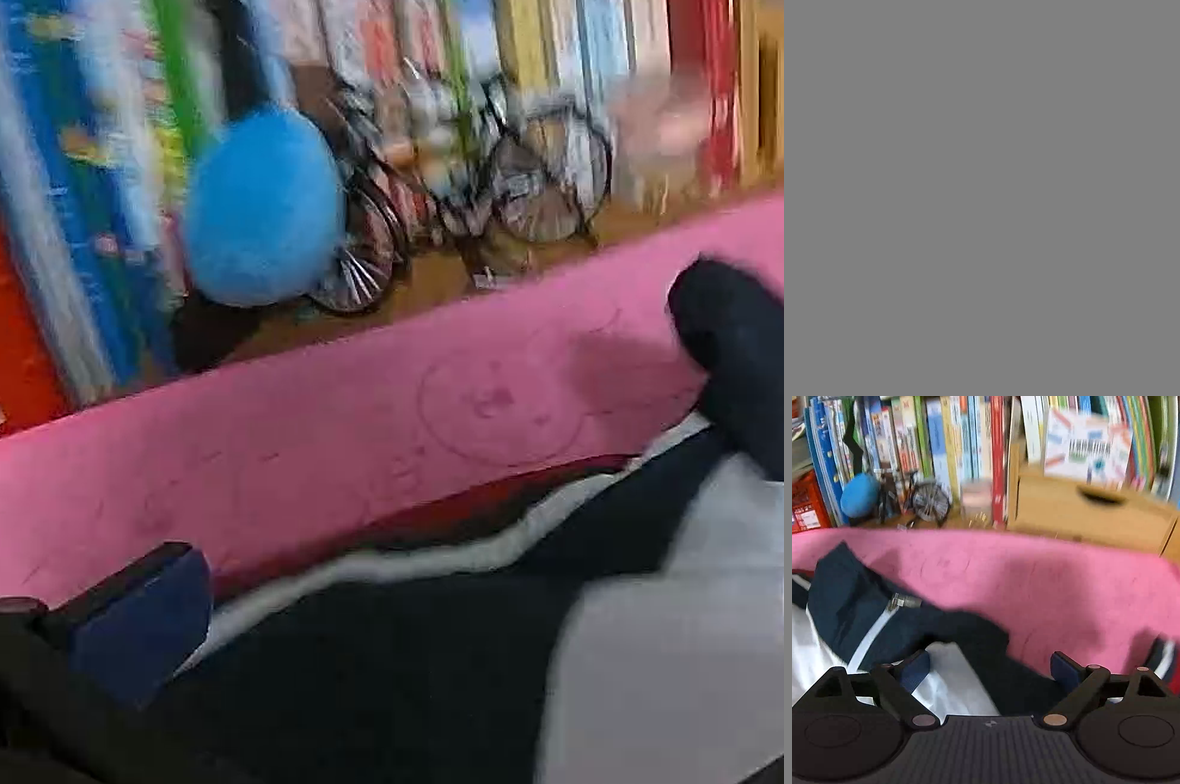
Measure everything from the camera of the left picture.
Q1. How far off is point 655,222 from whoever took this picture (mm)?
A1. 420 mm, roughly.

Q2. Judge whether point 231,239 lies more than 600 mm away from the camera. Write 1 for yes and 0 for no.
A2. 0

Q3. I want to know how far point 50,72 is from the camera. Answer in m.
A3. 0.31 m, roughly.

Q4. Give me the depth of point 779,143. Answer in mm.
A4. Roughly 423 mm from the viewpoint.

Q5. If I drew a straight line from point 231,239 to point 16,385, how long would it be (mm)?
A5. My estimate is 111 mm.

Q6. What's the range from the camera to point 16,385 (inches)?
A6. Around 14 in.

